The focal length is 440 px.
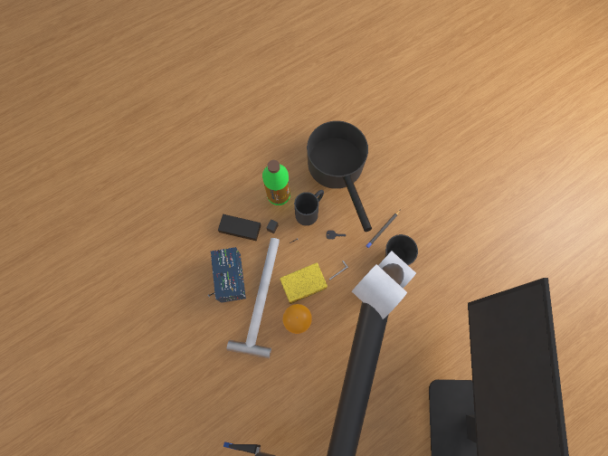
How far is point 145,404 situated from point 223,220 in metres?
0.50

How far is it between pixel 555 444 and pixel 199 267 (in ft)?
2.94

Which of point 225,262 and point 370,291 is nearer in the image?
point 370,291

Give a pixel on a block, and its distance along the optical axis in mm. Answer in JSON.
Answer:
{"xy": [239, 227], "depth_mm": 1205}

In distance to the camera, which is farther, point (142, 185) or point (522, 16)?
point (522, 16)

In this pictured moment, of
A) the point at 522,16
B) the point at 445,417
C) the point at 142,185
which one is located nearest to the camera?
the point at 445,417

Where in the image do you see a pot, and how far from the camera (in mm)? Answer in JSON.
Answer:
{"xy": [338, 158], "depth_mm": 1284}

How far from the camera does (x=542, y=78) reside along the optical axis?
1364 millimetres

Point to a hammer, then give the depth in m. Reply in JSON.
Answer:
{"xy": [258, 309], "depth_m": 1.141}

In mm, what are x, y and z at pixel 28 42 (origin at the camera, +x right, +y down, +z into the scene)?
(-858, -581, 1406)

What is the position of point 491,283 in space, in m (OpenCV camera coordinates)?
(0.520, 0.154, 1.179)

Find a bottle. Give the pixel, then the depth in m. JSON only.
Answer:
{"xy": [276, 183], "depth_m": 1.104}

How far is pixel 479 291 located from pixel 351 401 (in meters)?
0.57

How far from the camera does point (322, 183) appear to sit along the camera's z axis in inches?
49.10

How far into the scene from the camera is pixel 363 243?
47.82 inches

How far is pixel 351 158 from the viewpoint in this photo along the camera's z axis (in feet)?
4.21

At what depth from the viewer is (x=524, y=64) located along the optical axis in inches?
54.26

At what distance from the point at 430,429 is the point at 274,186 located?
725mm

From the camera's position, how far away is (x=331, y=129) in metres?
1.26

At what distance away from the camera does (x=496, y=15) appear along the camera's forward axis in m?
1.43

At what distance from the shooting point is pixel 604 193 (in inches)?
49.27
